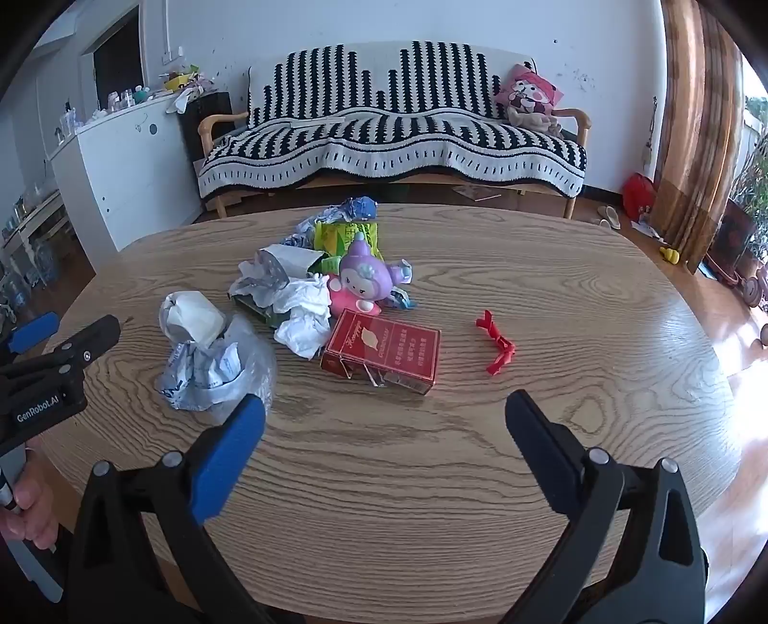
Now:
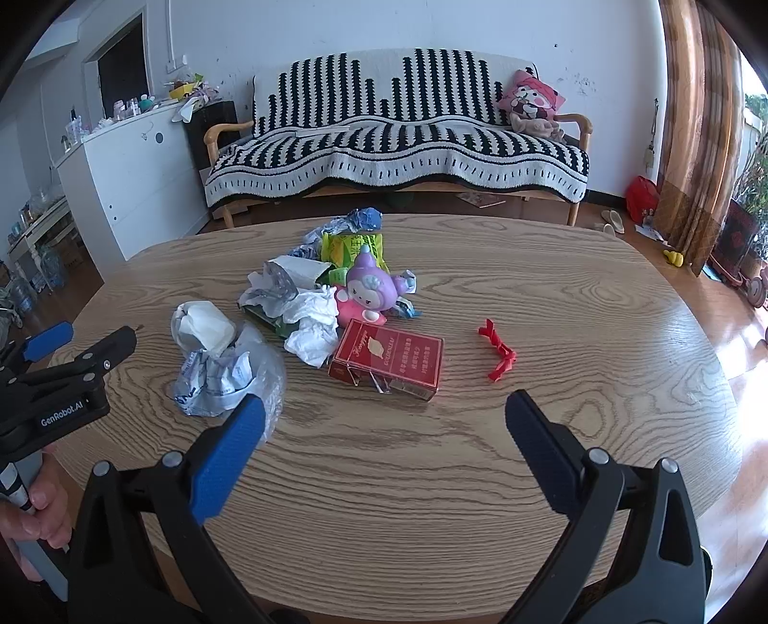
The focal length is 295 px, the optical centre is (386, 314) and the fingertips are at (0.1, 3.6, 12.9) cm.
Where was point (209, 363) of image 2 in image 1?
[197, 355]
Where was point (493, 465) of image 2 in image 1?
[492, 463]
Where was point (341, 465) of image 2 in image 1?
[335, 462]
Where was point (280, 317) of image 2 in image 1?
[270, 307]
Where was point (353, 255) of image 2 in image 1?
[346, 244]
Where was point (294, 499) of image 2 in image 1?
[286, 498]
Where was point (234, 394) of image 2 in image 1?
[221, 387]
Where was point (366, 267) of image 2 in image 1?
[360, 255]
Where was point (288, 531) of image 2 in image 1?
[280, 531]
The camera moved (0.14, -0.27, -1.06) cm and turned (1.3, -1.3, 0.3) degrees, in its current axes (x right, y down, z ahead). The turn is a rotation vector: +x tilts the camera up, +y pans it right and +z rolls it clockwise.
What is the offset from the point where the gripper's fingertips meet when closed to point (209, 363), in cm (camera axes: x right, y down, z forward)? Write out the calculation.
Same point in image 1: (197, 355)
Lens distortion: too large to triangulate
Estimated depth ~ 21.3 cm
Right of the camera ~ -14.8 cm
Down from the camera ~ 4.1 cm
From the fingertips = (right, down, depth) - fingertips = (-14.8, 4.1, 21.3) - (0.1, 3.6, 12.9) = (-14.9, 0.5, 8.4) cm
Between the fingers? no
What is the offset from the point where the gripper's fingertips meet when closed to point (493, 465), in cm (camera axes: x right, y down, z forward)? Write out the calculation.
Same point in image 1: (492, 463)
Lens distortion: too large to triangulate
Estimated depth ~ 19.4 cm
Right of the camera ~ 8.2 cm
Down from the camera ~ 11.6 cm
From the fingertips = (right, down, depth) - fingertips = (8.2, 11.6, 19.4) - (0.1, 3.6, 12.9) = (8.1, 8.0, 6.5) cm
Between the fingers? no
